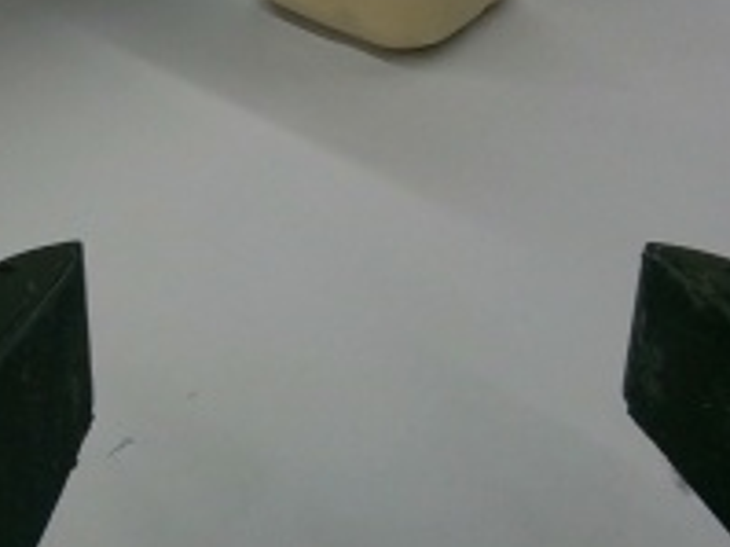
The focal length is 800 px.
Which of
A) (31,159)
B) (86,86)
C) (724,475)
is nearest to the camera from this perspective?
(724,475)

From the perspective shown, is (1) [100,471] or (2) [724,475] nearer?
(2) [724,475]

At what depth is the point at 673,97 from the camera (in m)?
0.268

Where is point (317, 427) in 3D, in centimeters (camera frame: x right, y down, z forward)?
(-1.1, 3.3, 17.4)

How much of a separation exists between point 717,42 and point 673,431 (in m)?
0.240

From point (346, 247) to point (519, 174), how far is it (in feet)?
0.195

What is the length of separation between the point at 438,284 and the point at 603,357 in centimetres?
4.2

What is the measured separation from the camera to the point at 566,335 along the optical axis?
0.196 meters

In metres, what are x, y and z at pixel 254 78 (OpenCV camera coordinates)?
(-0.037, -0.066, 0.264)

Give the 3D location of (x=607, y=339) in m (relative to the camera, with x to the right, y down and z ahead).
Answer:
(0.057, 0.015, 0.196)

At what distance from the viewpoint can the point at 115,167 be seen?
23.0 centimetres

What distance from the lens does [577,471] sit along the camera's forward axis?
171 millimetres

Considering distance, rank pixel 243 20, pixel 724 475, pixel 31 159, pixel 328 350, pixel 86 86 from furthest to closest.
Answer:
pixel 243 20, pixel 86 86, pixel 31 159, pixel 328 350, pixel 724 475

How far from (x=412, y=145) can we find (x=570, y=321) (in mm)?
76

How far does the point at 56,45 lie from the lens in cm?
27.4

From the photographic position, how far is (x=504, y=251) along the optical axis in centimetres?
21.5

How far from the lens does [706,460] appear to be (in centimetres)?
9.0

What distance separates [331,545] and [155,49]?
0.190m

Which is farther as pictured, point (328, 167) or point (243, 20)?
point (243, 20)

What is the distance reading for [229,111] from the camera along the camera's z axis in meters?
0.252

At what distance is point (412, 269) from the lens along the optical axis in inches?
8.19
